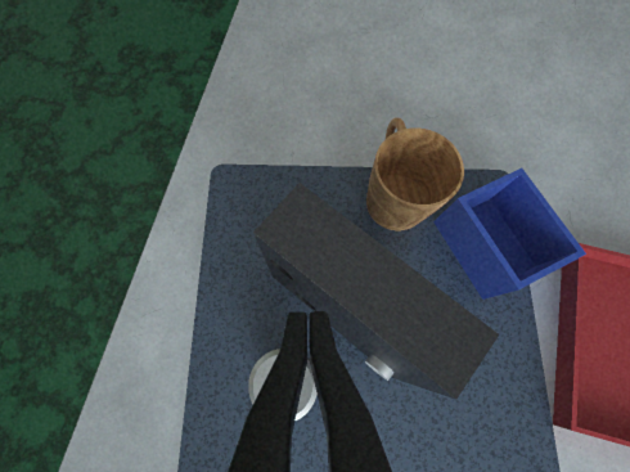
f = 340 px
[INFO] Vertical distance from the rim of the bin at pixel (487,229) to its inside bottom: 6.6 cm
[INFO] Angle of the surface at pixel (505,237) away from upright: 89°
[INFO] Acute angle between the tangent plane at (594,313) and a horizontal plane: 0°
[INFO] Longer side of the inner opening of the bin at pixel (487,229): 9.7 cm
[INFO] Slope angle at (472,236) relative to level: 90°
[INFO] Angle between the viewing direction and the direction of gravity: 18°
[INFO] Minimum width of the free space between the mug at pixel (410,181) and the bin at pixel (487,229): 0.8 cm
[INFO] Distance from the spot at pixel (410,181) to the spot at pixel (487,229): 11.1 cm
